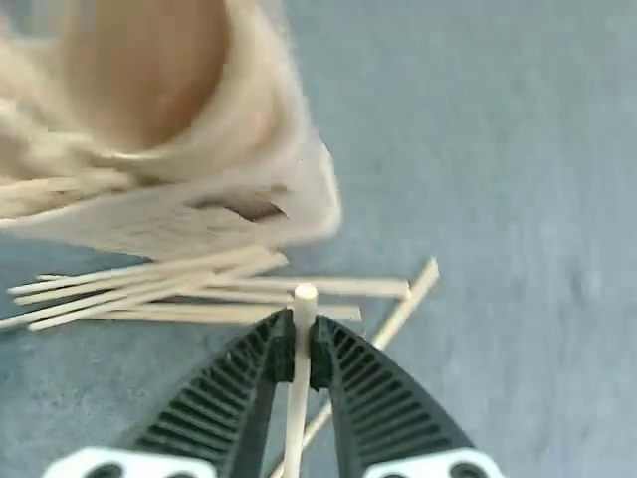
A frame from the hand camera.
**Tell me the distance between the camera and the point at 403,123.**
It's 0.322 m away.

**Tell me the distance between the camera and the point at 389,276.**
It's 0.307 m away.

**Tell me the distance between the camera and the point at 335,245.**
It's 0.315 m away.

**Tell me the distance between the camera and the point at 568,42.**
It's 0.316 m away.

